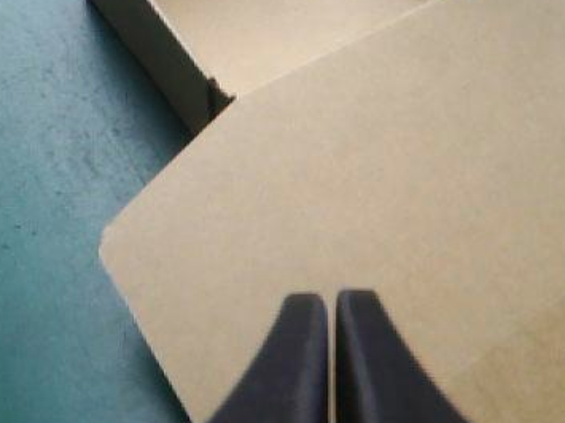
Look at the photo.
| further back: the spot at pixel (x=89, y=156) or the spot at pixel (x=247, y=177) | the spot at pixel (x=89, y=156) |
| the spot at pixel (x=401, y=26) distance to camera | 17.4 inches |
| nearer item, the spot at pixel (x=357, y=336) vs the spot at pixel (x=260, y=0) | the spot at pixel (x=357, y=336) |
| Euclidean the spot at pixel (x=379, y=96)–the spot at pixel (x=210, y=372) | 6.8 inches |
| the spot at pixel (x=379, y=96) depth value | 16.9 inches |
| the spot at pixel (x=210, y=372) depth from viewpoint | 14.7 inches |
